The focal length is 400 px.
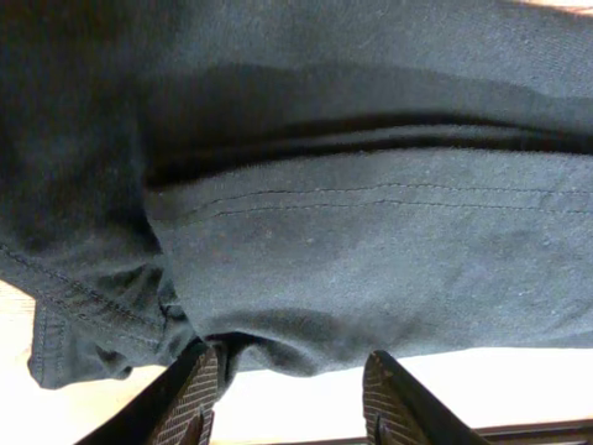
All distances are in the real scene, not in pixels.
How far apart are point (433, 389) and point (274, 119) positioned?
270 mm

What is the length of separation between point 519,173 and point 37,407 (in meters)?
0.306

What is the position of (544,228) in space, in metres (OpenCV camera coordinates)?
(0.081, 0.002, 0.132)

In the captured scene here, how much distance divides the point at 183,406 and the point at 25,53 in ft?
0.272

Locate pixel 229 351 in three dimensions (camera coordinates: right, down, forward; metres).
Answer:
(-0.028, 0.053, 0.164)

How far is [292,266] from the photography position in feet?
0.424

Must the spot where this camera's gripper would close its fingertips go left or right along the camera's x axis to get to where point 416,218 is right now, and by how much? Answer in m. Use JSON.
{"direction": "right", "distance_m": 0.039}

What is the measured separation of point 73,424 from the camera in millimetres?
286

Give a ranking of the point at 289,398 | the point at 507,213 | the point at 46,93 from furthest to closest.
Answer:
the point at 289,398
the point at 507,213
the point at 46,93

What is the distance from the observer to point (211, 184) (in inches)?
4.35

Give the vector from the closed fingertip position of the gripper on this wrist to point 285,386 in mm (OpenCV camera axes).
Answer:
(-5, 77, 176)

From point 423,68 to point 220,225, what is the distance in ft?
0.235

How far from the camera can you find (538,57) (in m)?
0.111

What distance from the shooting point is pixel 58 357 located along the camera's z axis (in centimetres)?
15.7

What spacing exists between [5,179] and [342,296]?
0.347 feet

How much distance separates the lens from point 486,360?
10.79 inches

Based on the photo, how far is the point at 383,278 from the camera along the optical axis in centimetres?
14.0

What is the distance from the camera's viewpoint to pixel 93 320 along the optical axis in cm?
12.3

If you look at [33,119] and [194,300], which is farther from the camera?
[194,300]

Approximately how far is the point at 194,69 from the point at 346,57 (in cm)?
3.9

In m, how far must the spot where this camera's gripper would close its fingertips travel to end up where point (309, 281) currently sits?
0.044

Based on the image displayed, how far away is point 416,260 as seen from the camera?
0.446 feet

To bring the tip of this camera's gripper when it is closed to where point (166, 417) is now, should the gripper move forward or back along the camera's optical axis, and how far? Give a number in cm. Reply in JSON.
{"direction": "back", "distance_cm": 3.4}

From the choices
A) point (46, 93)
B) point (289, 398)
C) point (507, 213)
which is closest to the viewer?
point (46, 93)

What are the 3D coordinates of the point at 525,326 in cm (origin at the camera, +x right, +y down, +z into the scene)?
(9.3, 4.2, 16.1)

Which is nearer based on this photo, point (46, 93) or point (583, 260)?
point (46, 93)
